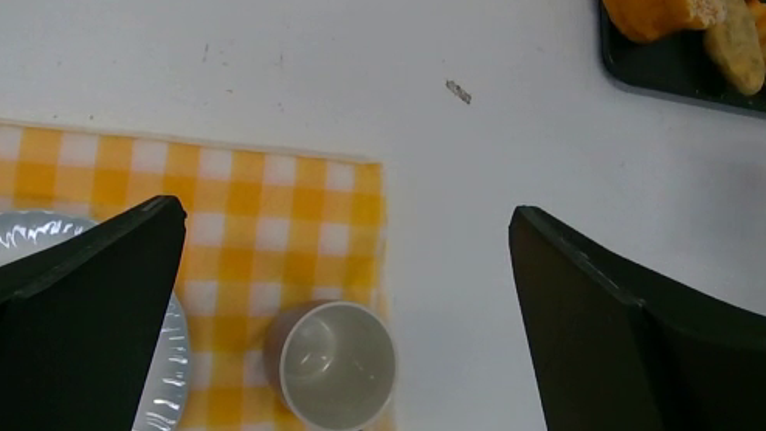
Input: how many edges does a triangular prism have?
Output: Nine edges
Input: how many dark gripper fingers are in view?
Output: Two
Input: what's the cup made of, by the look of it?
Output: Looks like plastic
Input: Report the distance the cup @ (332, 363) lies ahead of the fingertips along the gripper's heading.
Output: Roughly 3.1 inches ahead of the tips.
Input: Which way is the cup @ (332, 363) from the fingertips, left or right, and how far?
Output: Just about 0.8 inches to the left.
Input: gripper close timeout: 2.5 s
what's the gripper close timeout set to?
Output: The gripper close timeout is 2.5 s.
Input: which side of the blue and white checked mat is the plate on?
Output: Mat's yellow-orange and white; plate's on its left
